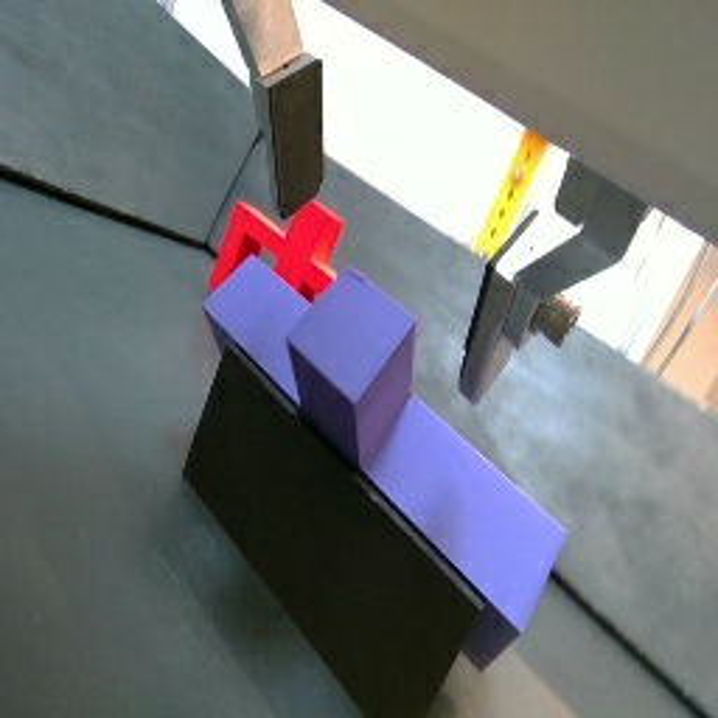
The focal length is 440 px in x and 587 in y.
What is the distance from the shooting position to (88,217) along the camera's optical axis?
377 mm

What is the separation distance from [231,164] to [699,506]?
0.56 metres

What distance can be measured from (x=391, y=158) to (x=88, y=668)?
2.179 ft

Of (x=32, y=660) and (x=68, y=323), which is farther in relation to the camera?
(x=68, y=323)

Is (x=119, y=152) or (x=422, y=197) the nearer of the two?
(x=119, y=152)

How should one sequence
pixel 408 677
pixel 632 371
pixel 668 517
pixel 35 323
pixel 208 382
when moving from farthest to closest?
pixel 632 371 > pixel 668 517 > pixel 208 382 > pixel 35 323 > pixel 408 677

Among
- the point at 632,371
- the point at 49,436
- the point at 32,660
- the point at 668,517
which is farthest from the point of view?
the point at 632,371

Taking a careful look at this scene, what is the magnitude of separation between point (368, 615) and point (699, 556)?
1.037ft

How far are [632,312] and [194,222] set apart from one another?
1.808ft

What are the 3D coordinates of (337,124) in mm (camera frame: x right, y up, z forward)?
(-21, 298, 734)

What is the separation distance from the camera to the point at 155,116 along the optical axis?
0.46 meters

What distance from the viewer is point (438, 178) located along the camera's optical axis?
2.133ft

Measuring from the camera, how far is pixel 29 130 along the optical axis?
346 millimetres

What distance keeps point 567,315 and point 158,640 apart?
136 millimetres

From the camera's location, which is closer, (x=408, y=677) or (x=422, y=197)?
(x=408, y=677)

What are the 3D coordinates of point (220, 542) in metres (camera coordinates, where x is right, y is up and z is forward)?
(-0.051, -0.053, 0.171)

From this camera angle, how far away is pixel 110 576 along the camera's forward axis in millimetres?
135

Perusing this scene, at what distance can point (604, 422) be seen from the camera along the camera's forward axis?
383mm

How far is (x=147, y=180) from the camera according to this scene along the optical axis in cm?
44.0

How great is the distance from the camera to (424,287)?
467 millimetres

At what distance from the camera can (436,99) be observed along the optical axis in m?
0.64

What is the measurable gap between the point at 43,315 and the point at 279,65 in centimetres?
16.9

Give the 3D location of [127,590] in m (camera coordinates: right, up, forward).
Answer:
(-0.069, -0.053, 0.134)
